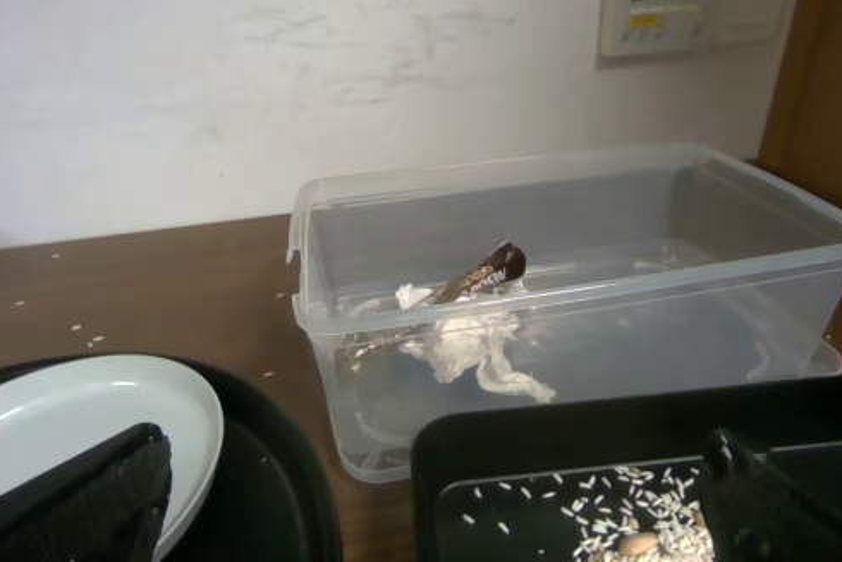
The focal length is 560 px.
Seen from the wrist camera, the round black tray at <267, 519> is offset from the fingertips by 8.4 cm left.
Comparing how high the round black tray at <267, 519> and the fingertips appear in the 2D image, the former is lower.
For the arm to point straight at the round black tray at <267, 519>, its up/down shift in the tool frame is 16.9 cm down.
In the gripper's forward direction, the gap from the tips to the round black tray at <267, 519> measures 12.6 cm.
